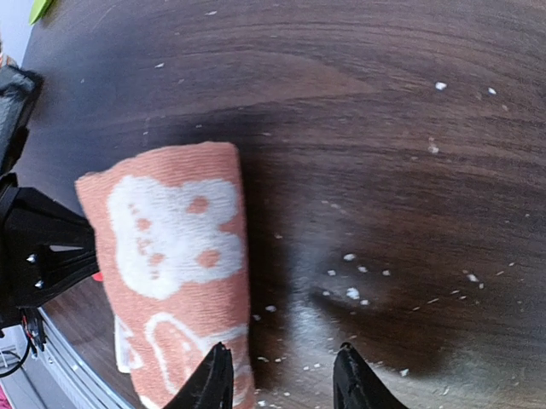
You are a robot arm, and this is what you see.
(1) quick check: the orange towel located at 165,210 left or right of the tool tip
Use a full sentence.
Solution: The lateral correction needed for the orange towel located at 165,210 is to the left.
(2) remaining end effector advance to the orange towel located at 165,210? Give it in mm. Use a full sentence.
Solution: Only counting the approach direction, the orange towel located at 165,210 is forward of the fingertip plane by 32 mm.
